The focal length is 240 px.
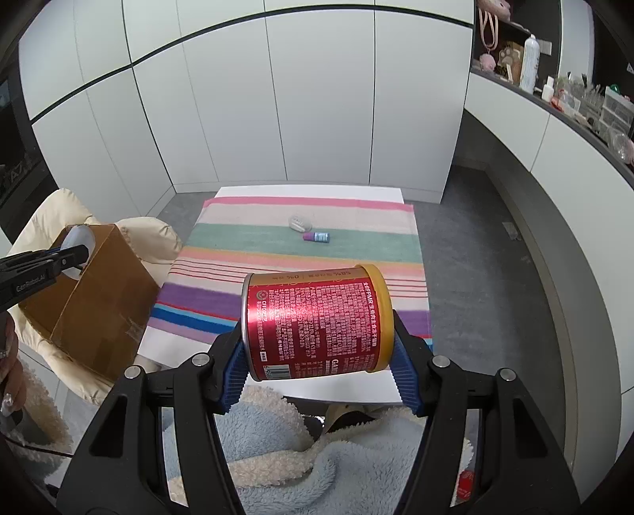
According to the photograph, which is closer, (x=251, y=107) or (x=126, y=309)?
(x=126, y=309)

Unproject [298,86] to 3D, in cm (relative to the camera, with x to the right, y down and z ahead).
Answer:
(-9.0, -75.8, 94.6)

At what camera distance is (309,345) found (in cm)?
9.1

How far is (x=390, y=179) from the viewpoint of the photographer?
125.6 centimetres

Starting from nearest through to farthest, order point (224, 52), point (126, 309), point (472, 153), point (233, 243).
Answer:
point (126, 309)
point (233, 243)
point (224, 52)
point (472, 153)

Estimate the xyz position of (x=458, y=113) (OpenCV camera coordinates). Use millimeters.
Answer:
(666, -651, 884)

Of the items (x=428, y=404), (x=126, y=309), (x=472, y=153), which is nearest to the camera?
(x=428, y=404)

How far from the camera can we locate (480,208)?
126.1 cm

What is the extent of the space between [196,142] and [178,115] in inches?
8.64

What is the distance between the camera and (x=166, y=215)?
140.5 centimetres

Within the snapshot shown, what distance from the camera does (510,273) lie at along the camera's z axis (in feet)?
3.086

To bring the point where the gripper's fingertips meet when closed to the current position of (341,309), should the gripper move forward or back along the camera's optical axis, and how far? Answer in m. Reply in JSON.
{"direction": "back", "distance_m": 0.033}

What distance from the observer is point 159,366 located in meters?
0.415

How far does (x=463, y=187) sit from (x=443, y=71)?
2.840 feet

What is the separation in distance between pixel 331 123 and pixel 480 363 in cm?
123.8

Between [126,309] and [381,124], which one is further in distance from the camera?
[381,124]

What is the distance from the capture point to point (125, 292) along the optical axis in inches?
15.09

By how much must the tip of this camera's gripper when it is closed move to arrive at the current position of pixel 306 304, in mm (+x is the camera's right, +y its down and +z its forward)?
(-6, -15, -33)

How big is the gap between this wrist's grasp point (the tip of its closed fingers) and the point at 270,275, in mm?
39

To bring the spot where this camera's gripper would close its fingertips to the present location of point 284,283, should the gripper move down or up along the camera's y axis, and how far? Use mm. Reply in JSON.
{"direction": "up", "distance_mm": 22}

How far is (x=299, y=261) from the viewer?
0.499 metres

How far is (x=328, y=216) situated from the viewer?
58.5cm

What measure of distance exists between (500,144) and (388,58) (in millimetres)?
1163

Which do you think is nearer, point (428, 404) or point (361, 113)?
point (428, 404)

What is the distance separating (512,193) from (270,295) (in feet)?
5.831

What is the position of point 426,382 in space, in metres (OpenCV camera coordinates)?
(0.036, 0.044, 0.067)

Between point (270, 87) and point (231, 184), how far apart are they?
690 mm
